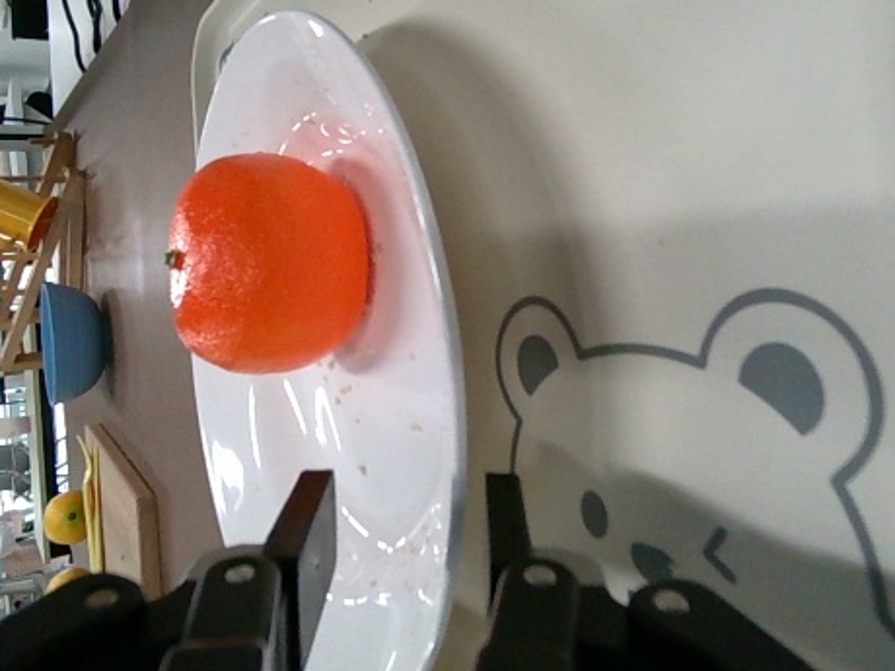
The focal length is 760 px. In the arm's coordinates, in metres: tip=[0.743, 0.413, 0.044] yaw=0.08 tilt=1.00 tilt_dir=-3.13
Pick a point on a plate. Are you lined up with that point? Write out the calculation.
Plate: at (415, 419)
Going straight down, the gripper lands at: (457, 505)
Error right in the image ≈ -0.052 m
Error up in the image ≈ 0.004 m
Image right, in the arm's axes = (cos(yaw), sin(yaw)) = (cos(0.08), sin(0.08)) = (0.997, 0.080)
Image up, in the arm's axes = (-sin(yaw), cos(yaw)) = (-0.080, 0.997)
Move = error right × image right + error up × image up = -0.052 × (0.997, 0.080) + 0.004 × (-0.080, 0.997) = (-0.052, 0.000) m
Target = tip + move = (0.743, 0.413) + (-0.052, 0.000) = (0.691, 0.413) m
Distance to move = √((-0.052)² + 0.000²) = 0.052 m
Lined up (within 0.02 m)? 0.052 ≥ 0.02, so no
